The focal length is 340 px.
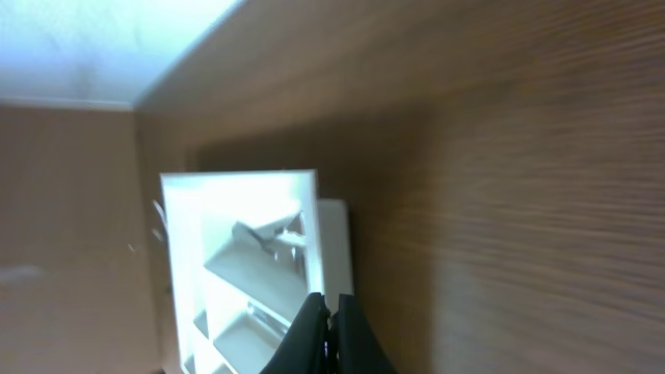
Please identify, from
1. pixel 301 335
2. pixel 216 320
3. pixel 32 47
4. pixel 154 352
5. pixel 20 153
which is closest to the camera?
pixel 301 335

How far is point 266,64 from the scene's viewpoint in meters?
0.338

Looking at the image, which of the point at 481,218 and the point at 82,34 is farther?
the point at 82,34

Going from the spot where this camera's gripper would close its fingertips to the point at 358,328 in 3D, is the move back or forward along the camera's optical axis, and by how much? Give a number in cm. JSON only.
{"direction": "back", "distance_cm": 2.4}

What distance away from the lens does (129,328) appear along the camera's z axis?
3.390ft

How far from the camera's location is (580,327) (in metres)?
0.145

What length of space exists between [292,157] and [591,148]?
23.0cm

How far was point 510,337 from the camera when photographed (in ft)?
0.558

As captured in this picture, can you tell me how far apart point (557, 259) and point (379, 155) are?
117 millimetres

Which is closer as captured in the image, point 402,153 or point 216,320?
point 402,153

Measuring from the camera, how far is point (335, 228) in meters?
0.249

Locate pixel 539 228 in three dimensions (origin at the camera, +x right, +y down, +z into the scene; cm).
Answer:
(9.7, 1.9, 15.4)

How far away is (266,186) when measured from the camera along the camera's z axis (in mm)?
256

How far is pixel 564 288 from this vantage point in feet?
0.488

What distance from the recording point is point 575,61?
0.137 metres

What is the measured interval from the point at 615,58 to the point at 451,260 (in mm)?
119

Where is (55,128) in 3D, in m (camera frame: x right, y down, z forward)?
(-0.737, -0.155, 0.898)

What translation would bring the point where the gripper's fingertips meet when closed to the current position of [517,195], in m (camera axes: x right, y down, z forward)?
(0.090, -0.030, 0.065)

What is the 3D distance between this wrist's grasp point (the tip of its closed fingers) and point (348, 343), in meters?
0.031

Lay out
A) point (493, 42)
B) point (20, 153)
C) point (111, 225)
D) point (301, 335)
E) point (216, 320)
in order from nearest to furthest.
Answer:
point (301, 335), point (493, 42), point (216, 320), point (20, 153), point (111, 225)

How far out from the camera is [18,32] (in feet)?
1.465

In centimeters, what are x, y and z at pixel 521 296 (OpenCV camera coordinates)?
(9.4, 5.4, 16.4)

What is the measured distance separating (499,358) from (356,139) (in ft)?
0.520

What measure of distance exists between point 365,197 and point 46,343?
1138mm

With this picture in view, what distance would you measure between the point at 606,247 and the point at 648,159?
37 millimetres

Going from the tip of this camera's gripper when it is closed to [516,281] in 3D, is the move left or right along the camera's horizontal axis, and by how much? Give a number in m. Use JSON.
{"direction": "right", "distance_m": 0.092}
